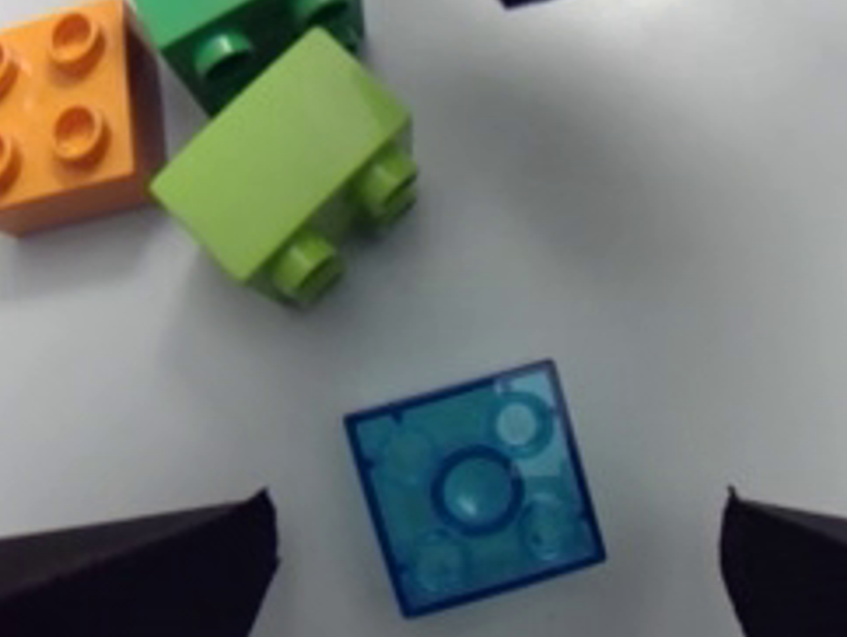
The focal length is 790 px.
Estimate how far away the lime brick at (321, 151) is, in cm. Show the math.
Physical span ≈ 3.1 cm
Opposite edges: (215, 259), (383, 90)
Apparent span = √((383 − 215)² + (259 − 90)²) = 238 px
Distance = focal length × physical span ÷ apparent span = 790 × 3.1 ÷ 238 = 10.3 cm
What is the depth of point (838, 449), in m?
0.14
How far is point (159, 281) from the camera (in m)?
0.13
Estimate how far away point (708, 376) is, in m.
0.13
